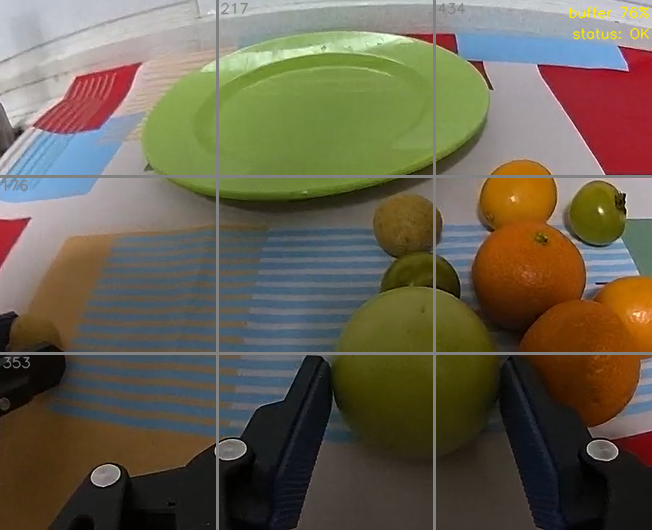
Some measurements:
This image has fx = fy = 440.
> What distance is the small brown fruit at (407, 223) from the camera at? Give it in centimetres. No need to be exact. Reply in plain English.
The camera sees the small brown fruit at (407, 223) at a depth of 17 cm.
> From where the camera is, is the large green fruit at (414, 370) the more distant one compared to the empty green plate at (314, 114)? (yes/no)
No
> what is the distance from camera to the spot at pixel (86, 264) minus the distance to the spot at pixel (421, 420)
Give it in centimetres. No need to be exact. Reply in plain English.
The spot at pixel (86, 264) is more remote from the camera than the spot at pixel (421, 420) by 11 cm.
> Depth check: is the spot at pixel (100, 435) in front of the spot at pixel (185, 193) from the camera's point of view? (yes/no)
Yes
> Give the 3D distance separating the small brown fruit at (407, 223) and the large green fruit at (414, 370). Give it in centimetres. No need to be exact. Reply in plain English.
The small brown fruit at (407, 223) and the large green fruit at (414, 370) sit about 8 cm from each other.
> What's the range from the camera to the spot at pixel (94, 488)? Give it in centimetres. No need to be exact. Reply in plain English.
Relative to the camera, the spot at pixel (94, 488) sits at a depth of 7 cm.
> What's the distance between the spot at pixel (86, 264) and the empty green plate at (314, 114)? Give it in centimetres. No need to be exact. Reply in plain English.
The distance separating the spot at pixel (86, 264) and the empty green plate at (314, 114) is roughly 16 cm.
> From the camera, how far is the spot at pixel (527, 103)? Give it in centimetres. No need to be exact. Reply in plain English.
The distance between the lens and the spot at pixel (527, 103) is 27 cm.
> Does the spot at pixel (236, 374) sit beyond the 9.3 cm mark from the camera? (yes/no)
Yes
